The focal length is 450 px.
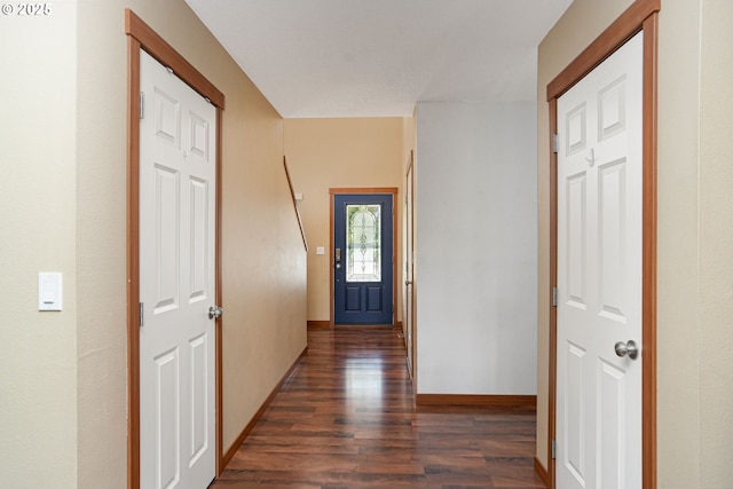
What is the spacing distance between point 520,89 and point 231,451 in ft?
10.2

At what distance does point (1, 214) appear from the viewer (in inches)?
51.3

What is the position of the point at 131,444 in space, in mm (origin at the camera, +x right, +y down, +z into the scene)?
(-838, 713, 1603)

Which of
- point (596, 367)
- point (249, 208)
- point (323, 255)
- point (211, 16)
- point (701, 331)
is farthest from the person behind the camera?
point (323, 255)

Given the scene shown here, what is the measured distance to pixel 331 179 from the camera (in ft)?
22.8

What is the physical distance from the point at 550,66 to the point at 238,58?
177 cm

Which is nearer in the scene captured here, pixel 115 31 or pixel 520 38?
pixel 115 31

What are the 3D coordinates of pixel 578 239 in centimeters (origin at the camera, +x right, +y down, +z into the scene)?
(92, -2, 196)

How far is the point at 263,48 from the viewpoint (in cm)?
257

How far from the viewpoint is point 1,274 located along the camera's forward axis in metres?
1.31

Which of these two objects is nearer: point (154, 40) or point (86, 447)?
point (86, 447)

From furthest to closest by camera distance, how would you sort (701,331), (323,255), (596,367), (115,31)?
1. (323,255)
2. (596,367)
3. (115,31)
4. (701,331)

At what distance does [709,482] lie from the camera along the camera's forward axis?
121 centimetres

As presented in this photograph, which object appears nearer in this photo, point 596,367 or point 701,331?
point 701,331

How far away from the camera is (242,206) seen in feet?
9.41

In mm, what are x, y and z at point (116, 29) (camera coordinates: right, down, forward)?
(-836, -719, 1504)

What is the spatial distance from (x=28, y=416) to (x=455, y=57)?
8.64ft

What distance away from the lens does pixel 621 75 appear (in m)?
1.60

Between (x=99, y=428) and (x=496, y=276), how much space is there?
2.90 m

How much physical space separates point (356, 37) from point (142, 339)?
1.82 m

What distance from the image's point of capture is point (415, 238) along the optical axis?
12.2 feet

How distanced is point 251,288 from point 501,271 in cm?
193

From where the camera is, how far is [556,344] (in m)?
2.23
